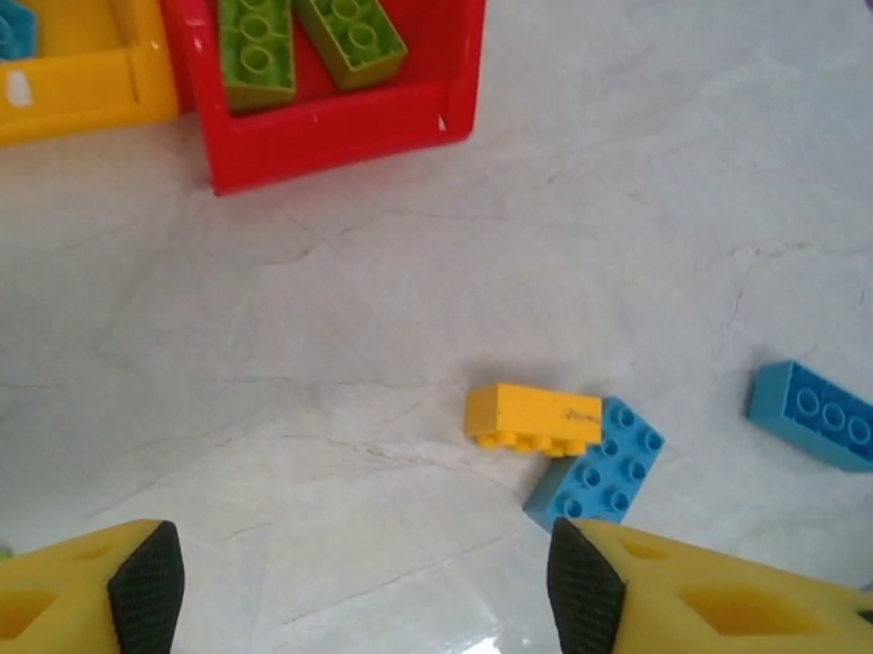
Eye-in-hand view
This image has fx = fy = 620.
**Question:** Starting from the middle of the photo, should the arm slide right or left to avoid the blue brick located at column 593, row 464?
**Answer:** left

**Question:** Which gripper side, left or right, should face the yellow brick located at column 530, row 417 for a sideways push, as the camera sees it?
**Answer:** right

